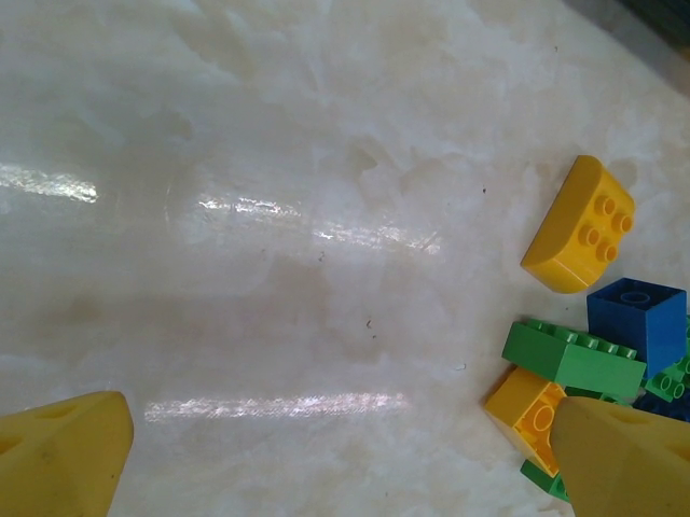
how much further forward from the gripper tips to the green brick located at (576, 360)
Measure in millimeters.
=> About 82 millimeters along the axis.
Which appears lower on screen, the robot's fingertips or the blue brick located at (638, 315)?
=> The robot's fingertips are lower in the picture.
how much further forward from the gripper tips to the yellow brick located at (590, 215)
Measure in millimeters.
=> About 115 millimeters along the axis.
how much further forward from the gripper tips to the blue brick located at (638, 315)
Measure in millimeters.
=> About 107 millimeters along the axis.
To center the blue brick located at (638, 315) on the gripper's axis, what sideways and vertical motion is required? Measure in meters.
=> Move 0.147 meters right and 0.043 meters down.
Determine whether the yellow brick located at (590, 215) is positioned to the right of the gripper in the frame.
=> Yes
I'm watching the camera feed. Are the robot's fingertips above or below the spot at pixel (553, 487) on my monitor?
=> In the picture, the robot's fingertips are above the spot at pixel (553, 487).
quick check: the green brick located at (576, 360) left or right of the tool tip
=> I'd say right.
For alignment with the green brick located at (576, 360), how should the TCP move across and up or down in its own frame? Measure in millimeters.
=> Move 105 millimeters right and 50 millimeters down.
